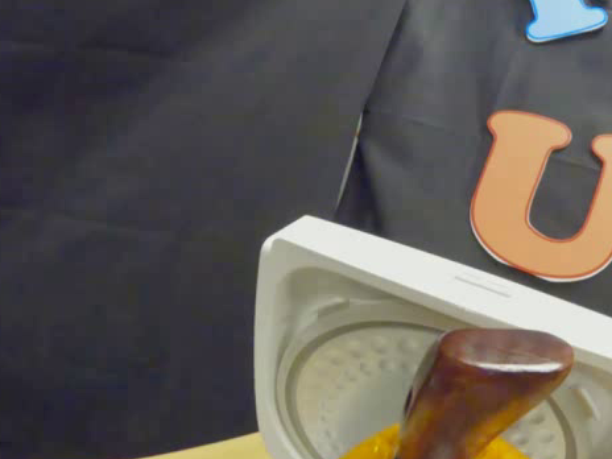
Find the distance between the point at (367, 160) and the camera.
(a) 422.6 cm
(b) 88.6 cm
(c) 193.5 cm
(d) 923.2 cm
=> b
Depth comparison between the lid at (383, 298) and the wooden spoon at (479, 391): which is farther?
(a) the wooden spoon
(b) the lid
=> b
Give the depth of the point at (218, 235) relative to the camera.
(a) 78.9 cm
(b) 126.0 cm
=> a
